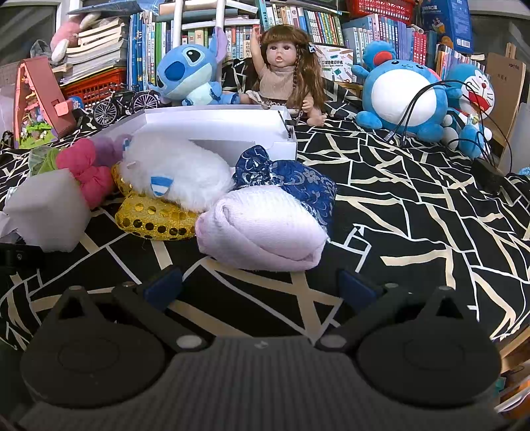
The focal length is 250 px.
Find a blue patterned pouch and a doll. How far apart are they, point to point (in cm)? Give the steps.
Blue patterned pouch: pixel (298, 179), depth ≈ 19.8 cm
Doll: pixel (285, 73), depth ≈ 47.6 cm
Difference across the image ≈ 27.6 cm
Depth difference = 47.6 − 19.8 = 27.8 cm
Total distance = √(difference across the image² + depth difference²) = √(27.6² + 27.8²) = 39.2 cm
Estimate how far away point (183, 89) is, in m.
0.467
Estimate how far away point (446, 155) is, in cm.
38.9
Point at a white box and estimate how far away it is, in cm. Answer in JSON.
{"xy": [215, 129], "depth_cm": 40.5}
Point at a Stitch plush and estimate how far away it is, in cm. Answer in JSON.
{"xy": [189, 73], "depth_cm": 44.3}
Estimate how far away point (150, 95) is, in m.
0.528
